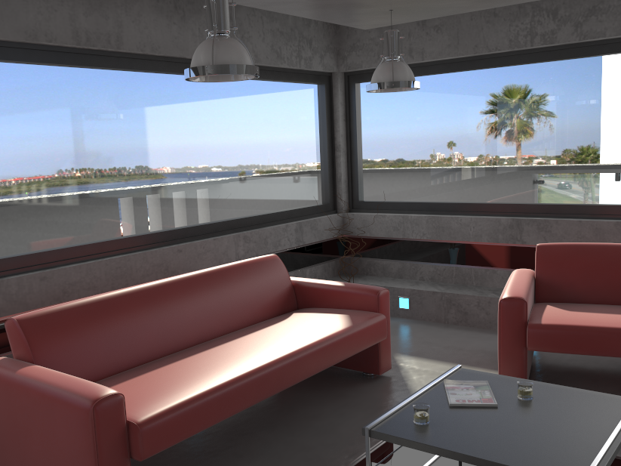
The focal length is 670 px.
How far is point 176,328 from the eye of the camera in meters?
4.21

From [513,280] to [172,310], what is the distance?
8.04 feet

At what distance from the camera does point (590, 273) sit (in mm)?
4966

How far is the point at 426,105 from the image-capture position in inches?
266

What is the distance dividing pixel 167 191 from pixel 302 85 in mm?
2133

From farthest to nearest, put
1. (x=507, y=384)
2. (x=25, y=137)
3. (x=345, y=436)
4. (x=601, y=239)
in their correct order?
(x=601, y=239), (x=25, y=137), (x=345, y=436), (x=507, y=384)

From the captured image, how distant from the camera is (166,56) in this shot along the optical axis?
17.3 ft

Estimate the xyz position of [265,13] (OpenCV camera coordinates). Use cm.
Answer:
(-41, -199, 612)

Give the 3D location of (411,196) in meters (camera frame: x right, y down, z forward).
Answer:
(1.05, -0.37, 6.99)

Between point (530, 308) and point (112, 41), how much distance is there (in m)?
3.52

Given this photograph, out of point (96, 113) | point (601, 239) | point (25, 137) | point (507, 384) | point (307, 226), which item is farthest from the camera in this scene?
point (307, 226)

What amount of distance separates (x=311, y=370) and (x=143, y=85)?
2.66 m

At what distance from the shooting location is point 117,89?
502cm

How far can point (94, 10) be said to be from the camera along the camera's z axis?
466cm

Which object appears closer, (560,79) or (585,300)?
(585,300)

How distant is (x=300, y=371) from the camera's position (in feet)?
12.9

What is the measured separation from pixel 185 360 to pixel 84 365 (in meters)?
0.57

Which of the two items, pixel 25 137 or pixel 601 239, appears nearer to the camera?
pixel 25 137

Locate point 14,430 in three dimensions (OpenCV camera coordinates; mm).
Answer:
(-1470, 979, 3257)

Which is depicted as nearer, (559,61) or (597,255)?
(597,255)

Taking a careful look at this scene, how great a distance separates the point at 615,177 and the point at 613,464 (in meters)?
3.04

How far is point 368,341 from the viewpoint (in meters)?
4.54

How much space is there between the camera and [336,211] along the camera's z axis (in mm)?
7319
